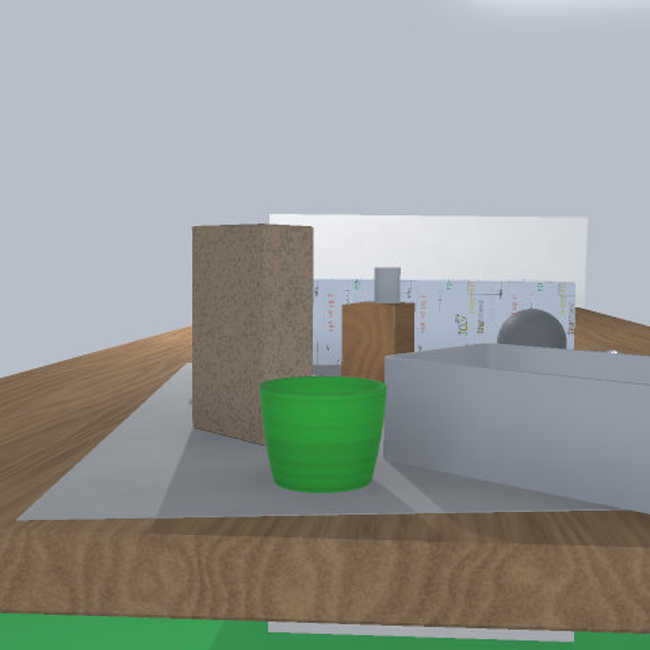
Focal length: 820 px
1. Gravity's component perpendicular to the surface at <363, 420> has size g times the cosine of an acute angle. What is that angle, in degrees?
84
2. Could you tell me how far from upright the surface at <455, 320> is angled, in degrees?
0
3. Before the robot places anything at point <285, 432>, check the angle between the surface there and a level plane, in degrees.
83
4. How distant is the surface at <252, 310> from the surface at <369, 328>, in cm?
18
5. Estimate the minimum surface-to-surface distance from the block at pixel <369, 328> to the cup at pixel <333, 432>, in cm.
21
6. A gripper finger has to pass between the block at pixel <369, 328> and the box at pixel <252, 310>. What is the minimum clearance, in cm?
13
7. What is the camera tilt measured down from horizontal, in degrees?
4
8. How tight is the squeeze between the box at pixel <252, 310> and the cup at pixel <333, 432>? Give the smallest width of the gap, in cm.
4
